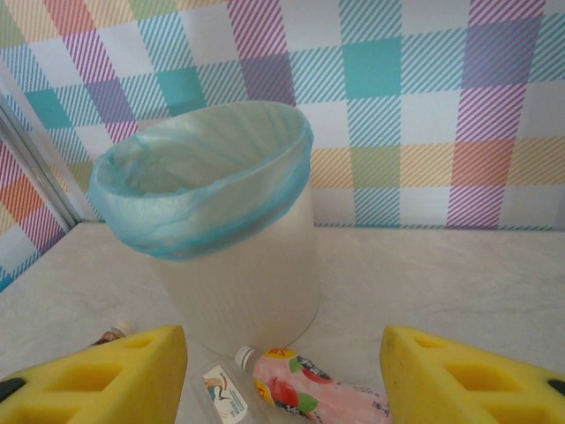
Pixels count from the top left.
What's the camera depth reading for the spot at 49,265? From where the picture was taken, the spot at 49,265 is about 79.5 centimeters away.
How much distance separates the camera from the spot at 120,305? The range from the camera to the spot at 120,305 is 64.8 centimeters.
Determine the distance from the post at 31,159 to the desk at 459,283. A string stretched from the post at 31,159 to the desk at 459,283 would measure 98.2 centimeters.
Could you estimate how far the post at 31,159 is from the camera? The post at 31,159 is at a depth of 85.3 centimeters.
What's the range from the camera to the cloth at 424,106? The cloth at 424,106 is at a depth of 55.9 centimeters.
